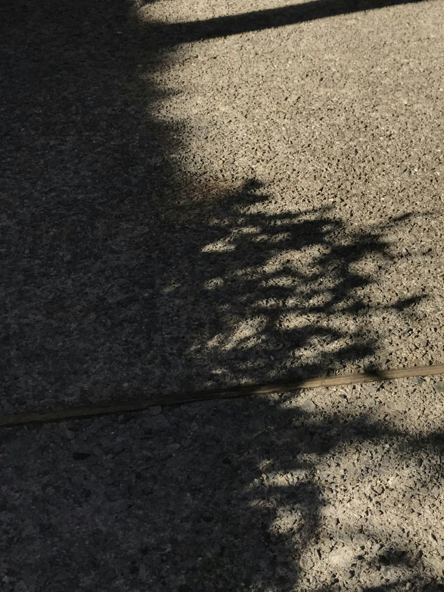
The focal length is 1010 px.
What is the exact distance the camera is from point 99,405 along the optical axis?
258 cm

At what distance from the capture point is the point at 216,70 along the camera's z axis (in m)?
4.27

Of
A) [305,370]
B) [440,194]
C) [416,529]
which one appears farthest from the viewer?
[440,194]

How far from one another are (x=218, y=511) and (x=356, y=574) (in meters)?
0.34

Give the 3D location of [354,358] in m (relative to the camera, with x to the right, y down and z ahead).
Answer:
(0.36, 0.17, 2.70)

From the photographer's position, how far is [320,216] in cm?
328

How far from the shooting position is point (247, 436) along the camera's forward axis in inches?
97.1

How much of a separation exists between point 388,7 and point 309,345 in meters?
2.60

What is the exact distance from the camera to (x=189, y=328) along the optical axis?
2822 millimetres

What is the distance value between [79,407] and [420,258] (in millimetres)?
1147

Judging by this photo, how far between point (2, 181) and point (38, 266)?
0.57 meters

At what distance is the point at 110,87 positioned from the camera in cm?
414

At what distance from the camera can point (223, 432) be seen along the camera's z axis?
2480mm

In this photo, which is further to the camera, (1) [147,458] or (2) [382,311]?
(2) [382,311]

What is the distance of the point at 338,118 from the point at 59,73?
1249 mm

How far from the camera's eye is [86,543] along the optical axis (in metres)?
2.23

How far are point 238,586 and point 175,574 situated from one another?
0.14 meters

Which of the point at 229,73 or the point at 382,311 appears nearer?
the point at 382,311

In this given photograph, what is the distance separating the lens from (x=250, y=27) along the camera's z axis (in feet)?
15.3

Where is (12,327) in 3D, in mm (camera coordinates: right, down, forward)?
(-582, 86, 2861)

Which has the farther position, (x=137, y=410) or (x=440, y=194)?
(x=440, y=194)

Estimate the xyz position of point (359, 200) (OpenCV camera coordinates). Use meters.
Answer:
(0.46, -0.32, 3.34)

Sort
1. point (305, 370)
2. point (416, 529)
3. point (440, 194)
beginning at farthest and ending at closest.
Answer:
point (440, 194), point (305, 370), point (416, 529)
